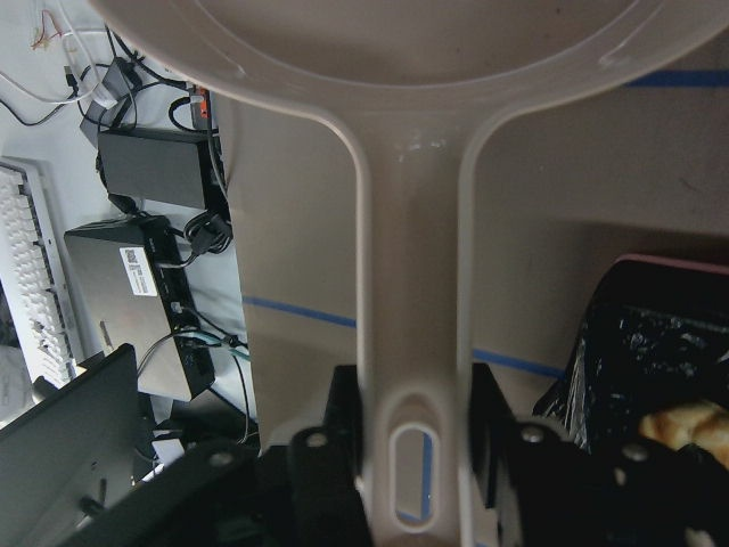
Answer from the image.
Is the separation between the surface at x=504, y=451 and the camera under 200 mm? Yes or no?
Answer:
Yes.
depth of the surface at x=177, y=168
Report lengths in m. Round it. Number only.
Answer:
0.75
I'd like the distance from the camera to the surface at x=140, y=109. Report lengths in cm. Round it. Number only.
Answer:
78
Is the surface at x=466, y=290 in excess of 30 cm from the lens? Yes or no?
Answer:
No.
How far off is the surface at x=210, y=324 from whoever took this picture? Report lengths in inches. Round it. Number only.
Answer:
31
